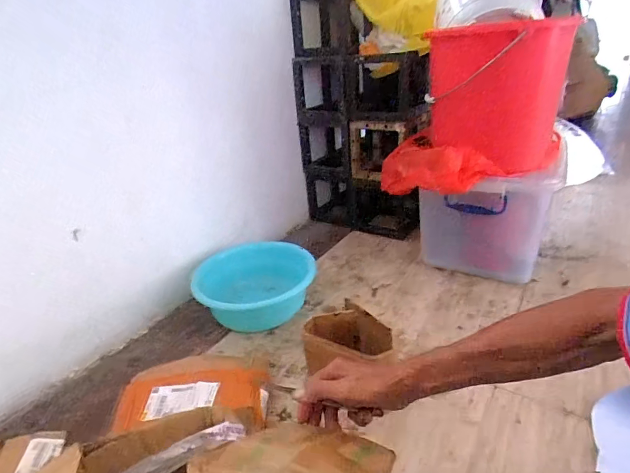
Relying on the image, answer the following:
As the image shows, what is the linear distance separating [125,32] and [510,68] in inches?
34.39

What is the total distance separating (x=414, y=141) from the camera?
3.679ft

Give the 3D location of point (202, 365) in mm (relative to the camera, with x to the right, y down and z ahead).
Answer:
(-229, 261, 813)

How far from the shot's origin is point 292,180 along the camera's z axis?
4.634ft

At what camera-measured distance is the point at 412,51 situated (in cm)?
112.5

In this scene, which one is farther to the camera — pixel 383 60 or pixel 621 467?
pixel 383 60

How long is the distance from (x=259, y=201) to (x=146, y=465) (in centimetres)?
93.4

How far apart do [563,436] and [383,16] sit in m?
1.07

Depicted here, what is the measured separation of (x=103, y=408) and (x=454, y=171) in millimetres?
946

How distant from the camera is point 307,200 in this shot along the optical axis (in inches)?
57.37

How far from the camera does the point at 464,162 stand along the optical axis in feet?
3.02

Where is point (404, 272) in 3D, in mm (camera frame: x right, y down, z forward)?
(261, 104, 1135)

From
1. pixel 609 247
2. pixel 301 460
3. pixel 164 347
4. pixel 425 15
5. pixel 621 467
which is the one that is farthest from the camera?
pixel 609 247

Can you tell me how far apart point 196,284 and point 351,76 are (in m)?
0.81

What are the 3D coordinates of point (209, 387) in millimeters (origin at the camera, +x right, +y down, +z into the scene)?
(-194, 276, 739)

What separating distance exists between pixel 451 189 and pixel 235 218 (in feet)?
2.38

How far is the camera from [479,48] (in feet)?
2.67

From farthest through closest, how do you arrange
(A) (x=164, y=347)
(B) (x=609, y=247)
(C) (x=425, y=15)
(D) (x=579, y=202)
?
(D) (x=579, y=202) > (B) (x=609, y=247) > (C) (x=425, y=15) > (A) (x=164, y=347)

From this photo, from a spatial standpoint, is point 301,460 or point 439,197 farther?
point 439,197

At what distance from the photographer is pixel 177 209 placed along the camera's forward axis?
1.17 metres

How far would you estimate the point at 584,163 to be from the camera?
154.6 centimetres

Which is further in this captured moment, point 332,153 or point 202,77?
point 332,153

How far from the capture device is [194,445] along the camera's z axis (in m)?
0.57
